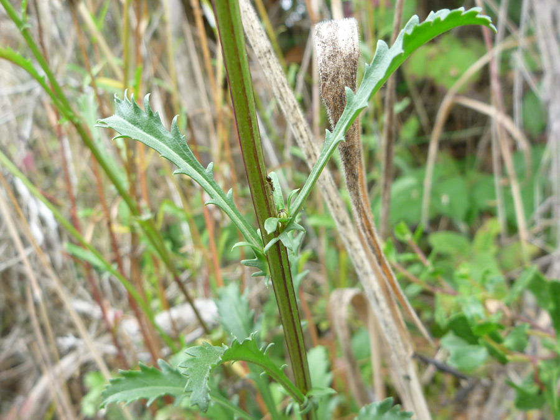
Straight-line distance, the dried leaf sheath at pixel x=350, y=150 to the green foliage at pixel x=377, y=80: 3 cm.
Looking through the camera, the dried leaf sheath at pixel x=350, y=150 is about 17 cm away.
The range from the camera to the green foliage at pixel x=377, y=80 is 15 cm.
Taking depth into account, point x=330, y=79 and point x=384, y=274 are 9 cm apart.
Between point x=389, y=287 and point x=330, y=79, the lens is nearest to point x=330, y=79.
